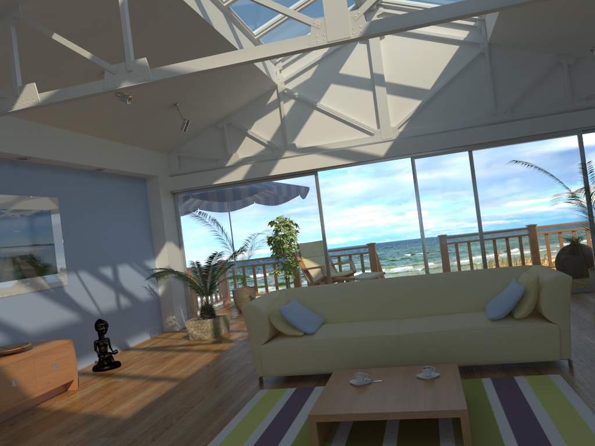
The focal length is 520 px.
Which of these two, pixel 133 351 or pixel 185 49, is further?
pixel 133 351

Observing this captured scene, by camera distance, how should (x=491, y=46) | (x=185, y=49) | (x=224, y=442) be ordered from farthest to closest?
(x=491, y=46) → (x=185, y=49) → (x=224, y=442)

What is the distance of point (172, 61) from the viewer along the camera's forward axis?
5.25 metres

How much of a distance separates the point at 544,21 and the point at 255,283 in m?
4.82

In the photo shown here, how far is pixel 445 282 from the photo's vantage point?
4.38 m

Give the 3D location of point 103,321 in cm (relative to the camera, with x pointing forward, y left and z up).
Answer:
(540, 203, -103)

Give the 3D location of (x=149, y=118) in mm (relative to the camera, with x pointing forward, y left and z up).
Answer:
(6201, 1780, 1262)

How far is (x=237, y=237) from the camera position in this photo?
24.4 feet

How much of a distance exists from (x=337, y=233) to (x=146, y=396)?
9.70 metres

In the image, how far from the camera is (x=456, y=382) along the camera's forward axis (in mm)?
2895

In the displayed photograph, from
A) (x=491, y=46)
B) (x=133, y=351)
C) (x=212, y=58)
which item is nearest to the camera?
(x=212, y=58)

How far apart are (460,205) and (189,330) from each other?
3.78m

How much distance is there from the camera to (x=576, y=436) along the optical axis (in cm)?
250

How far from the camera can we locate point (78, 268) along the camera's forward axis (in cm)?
569

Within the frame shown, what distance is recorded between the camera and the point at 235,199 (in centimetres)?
745

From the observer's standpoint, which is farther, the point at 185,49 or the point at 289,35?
the point at 289,35

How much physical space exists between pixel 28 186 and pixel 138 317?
7.67ft

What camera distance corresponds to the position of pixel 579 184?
20.8ft

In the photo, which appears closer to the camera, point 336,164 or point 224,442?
point 224,442

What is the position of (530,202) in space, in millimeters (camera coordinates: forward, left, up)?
(6458, -2924, 251)

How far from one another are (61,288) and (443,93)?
5147 millimetres

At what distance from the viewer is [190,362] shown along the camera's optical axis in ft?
17.0

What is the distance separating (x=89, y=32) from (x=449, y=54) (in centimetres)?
448
